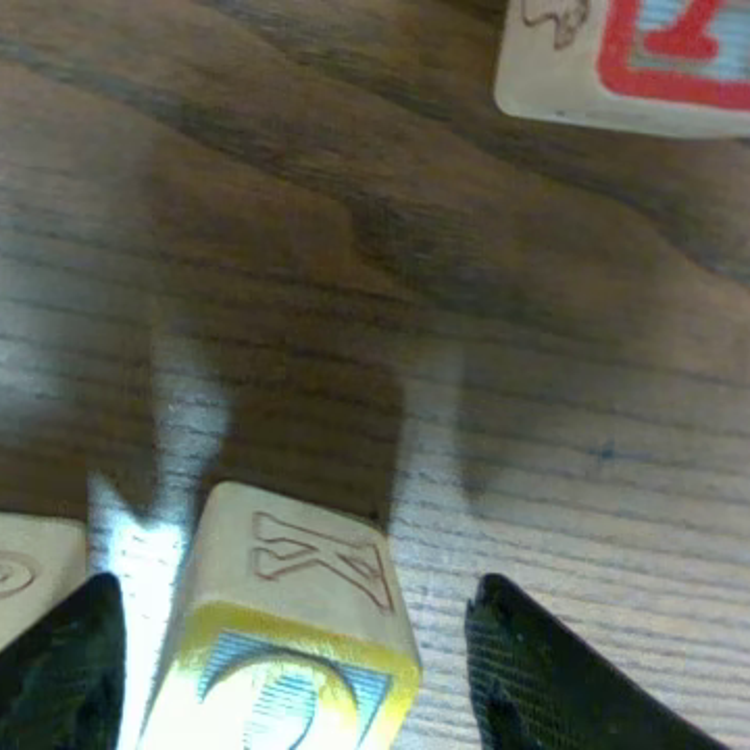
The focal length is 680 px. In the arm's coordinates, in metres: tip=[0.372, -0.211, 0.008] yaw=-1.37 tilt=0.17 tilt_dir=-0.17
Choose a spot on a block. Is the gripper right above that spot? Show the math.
Block: pixel (292, 657)
Spot straight below the gripper: (284, 614)
Gap right in the image ~ 0.001 m
Gap up in the image ~ 0.003 m
Image right, in the arm's axes = (cos(yaw), sin(yaw)) = (cos(-1.37), sin(-1.37)) = (0.199, -0.980)
Image up, in the arm's axes = (-sin(yaw), cos(yaw)) = (0.980, 0.199)
Move = gap right * image right + gap up * image up = 0.001 * (0.199, -0.980) + 0.003 * (0.980, 0.199) = (0.003, 0.000) m
New position = tip + move = (0.372, -0.211) + (0.003, 0.000) = (0.375, -0.211) m
Distance to move = sqrt(0.003**2 + 0.000**2) = 0.003 m
Lined up (within 0.02 m)? 0.003 < 0.02, so yes
